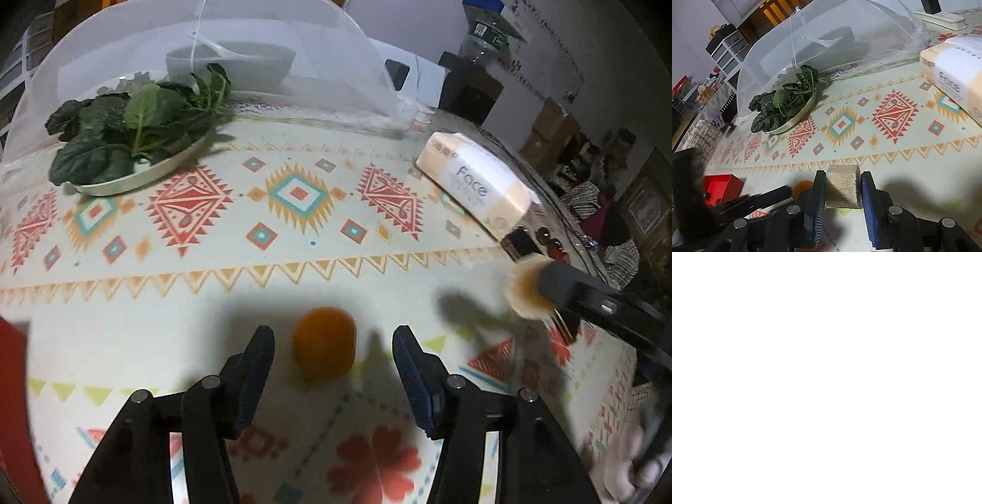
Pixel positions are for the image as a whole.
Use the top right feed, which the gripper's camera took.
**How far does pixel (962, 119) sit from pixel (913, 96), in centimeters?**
Approx. 8.9 centimeters.

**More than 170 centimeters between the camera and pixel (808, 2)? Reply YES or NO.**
NO.

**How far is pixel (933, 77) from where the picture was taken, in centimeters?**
Approx. 21.0 centimeters.

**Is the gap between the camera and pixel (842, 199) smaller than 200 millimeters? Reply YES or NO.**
YES.

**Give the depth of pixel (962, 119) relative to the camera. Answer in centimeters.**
Approx. 17.3 centimeters.

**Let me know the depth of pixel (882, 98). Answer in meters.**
Approx. 0.284 meters.

